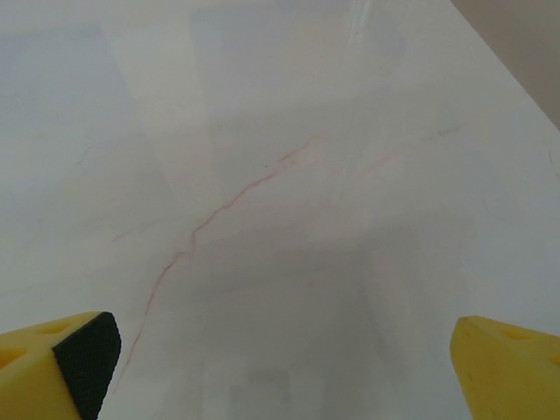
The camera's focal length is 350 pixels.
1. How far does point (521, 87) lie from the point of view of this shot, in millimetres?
~277 mm
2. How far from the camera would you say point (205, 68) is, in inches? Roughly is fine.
~10 in
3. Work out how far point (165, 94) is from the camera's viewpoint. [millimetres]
~251 mm
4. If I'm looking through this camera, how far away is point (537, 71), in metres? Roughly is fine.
~0.31 m
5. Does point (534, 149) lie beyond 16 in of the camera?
no
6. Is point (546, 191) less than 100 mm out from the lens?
no
